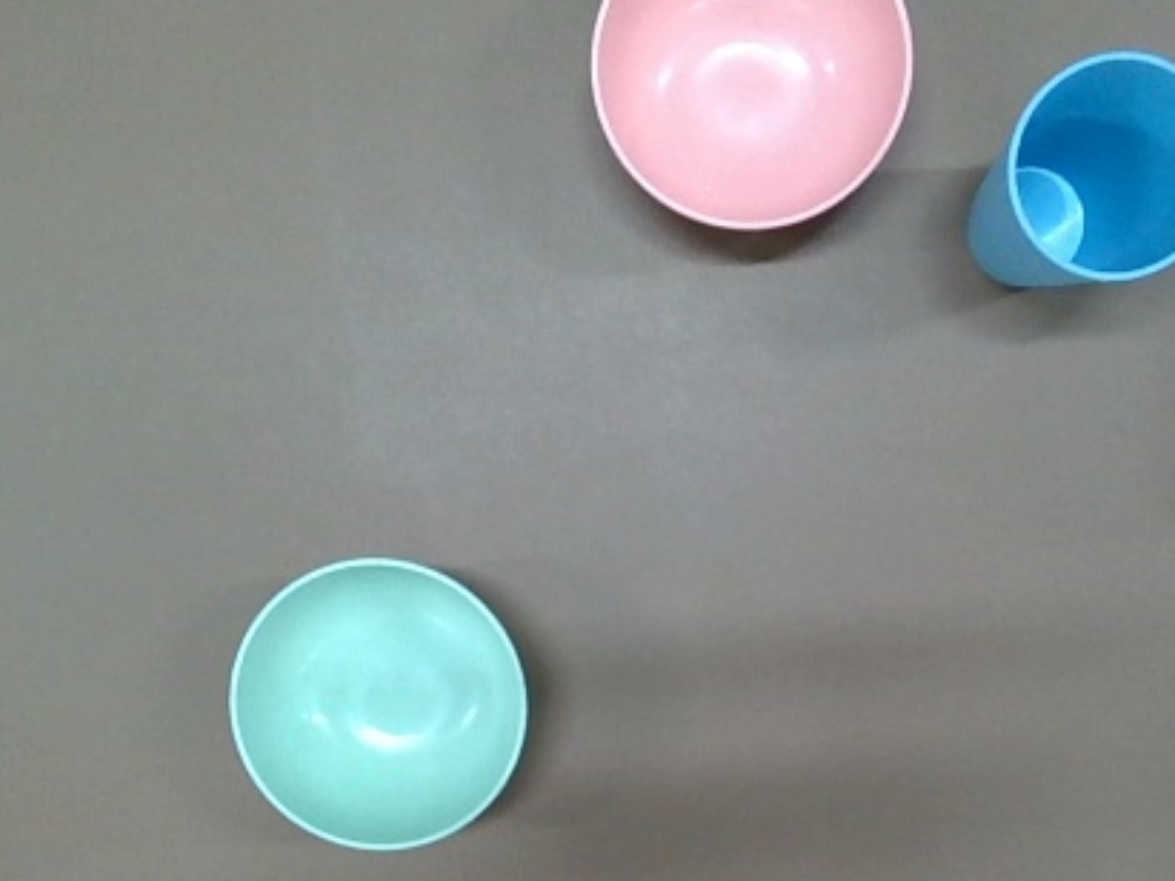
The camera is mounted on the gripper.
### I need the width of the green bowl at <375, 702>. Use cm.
13.8

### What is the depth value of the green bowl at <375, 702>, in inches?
21.8

